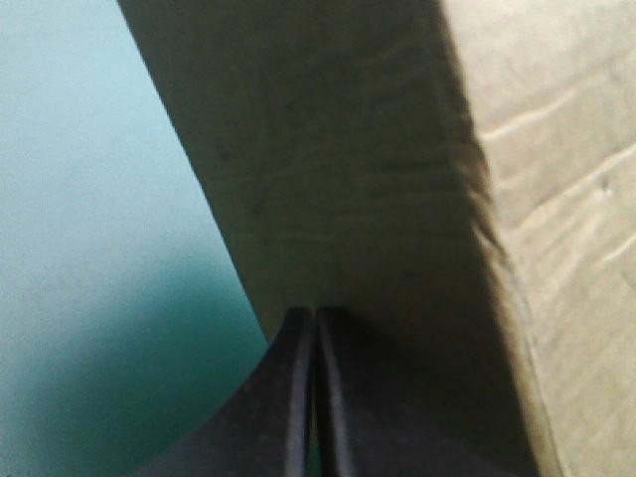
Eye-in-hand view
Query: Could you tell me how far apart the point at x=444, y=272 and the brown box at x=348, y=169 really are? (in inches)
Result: 1.1 in.
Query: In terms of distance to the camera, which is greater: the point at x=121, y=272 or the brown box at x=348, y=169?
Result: The point at x=121, y=272.
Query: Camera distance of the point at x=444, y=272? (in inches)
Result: 3.5 in.
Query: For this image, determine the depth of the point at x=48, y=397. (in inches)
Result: 12.3 in.
